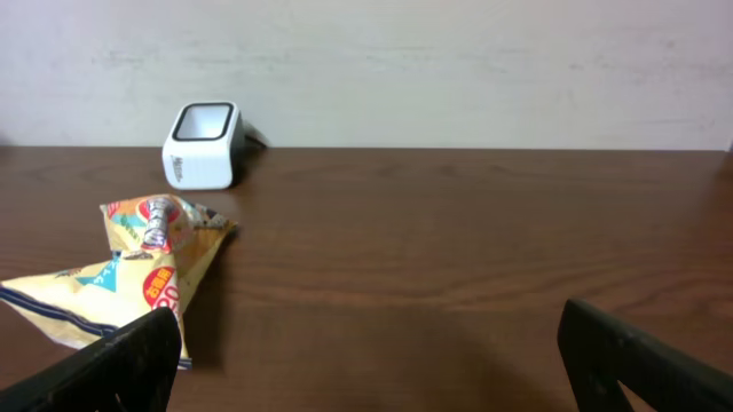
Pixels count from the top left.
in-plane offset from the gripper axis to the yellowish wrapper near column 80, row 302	left by 17.4cm; down by 7.8cm
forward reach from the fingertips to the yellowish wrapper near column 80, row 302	10.7cm
